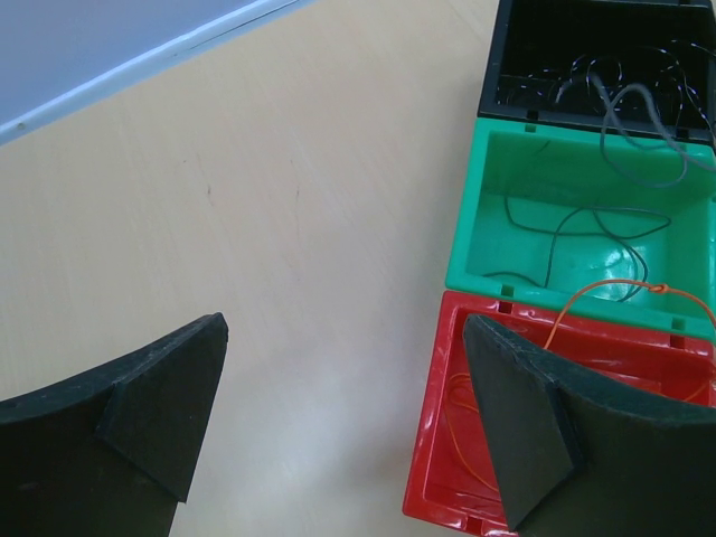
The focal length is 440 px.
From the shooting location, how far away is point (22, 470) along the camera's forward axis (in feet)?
0.203

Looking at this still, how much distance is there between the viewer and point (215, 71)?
42.3 cm

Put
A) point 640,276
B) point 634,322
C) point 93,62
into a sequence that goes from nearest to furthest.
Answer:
point 634,322 → point 640,276 → point 93,62

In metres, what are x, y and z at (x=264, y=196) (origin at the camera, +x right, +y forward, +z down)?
(-0.081, 0.369, -0.066)

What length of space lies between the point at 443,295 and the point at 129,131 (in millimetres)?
345

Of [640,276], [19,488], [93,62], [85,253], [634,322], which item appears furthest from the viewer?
[93,62]

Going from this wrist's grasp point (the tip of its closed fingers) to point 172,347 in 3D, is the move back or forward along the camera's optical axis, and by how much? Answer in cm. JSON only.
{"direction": "back", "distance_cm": 3.8}

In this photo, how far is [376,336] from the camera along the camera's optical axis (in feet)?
1.045

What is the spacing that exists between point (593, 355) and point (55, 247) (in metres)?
0.426

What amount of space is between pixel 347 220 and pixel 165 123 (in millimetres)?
207

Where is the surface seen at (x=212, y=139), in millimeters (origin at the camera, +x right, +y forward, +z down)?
(-135, 395, -123)

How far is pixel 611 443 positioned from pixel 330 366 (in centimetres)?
26.1

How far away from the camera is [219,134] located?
39.6 cm

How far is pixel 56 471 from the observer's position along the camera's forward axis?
6.8 cm

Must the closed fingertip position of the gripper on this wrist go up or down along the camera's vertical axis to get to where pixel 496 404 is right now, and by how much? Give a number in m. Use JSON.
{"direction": "down", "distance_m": 0.019}

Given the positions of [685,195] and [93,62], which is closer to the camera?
[685,195]

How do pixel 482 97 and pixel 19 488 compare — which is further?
pixel 482 97

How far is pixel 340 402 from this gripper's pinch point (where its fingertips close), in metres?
0.173

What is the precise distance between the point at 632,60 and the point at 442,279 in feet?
0.747

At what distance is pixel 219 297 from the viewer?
13.47 inches

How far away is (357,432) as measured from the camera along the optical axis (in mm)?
298

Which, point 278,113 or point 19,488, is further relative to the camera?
point 278,113

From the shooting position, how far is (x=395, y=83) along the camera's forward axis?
0.393 m

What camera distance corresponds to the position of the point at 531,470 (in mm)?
95

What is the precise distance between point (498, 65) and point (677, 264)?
7.19 inches

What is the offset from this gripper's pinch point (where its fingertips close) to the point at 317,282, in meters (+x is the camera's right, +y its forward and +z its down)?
(-0.028, 0.188, -0.010)

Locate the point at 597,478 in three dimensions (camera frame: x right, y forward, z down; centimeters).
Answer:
(3.7, 6.8, 3.2)
